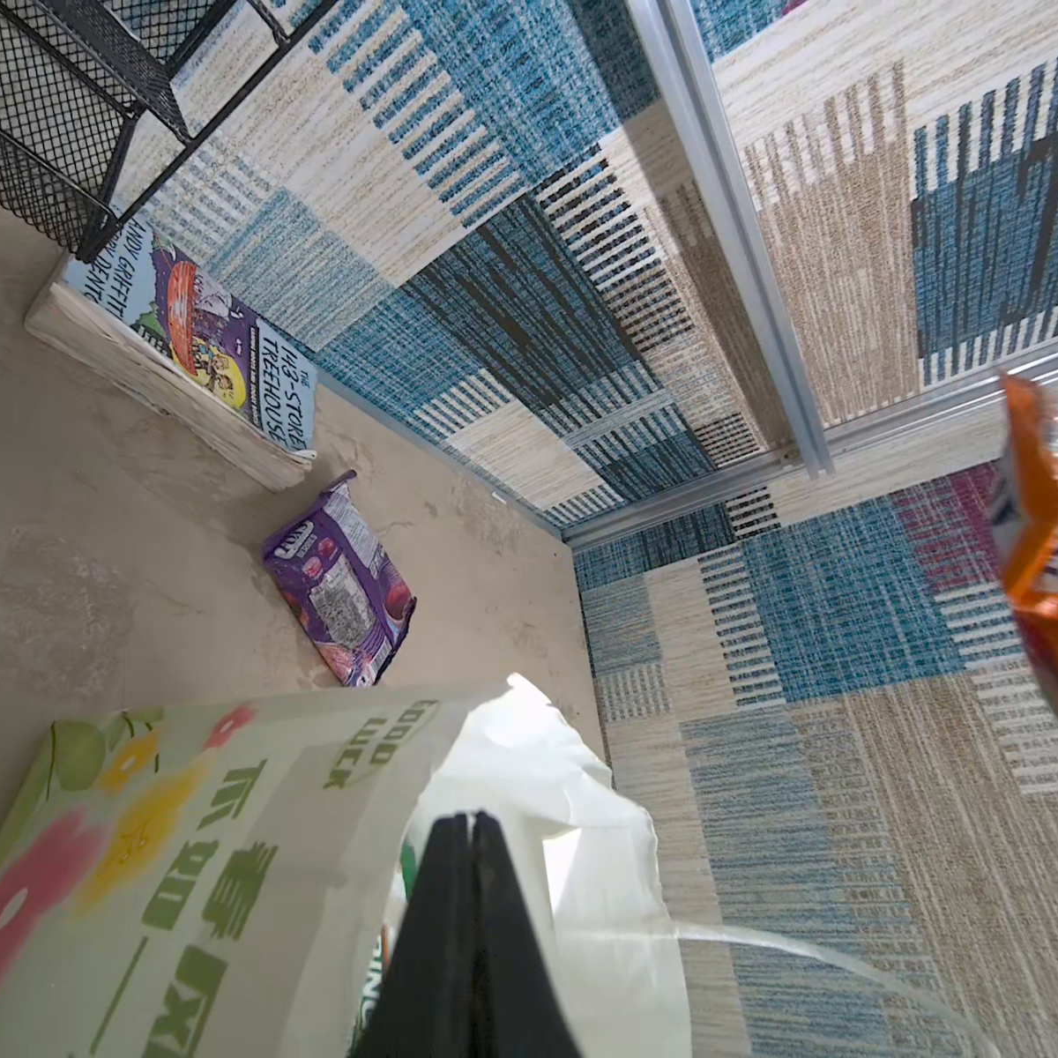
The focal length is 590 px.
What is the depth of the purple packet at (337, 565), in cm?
47.5
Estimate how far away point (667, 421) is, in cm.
77.9
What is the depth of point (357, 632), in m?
0.474
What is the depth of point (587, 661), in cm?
89.0
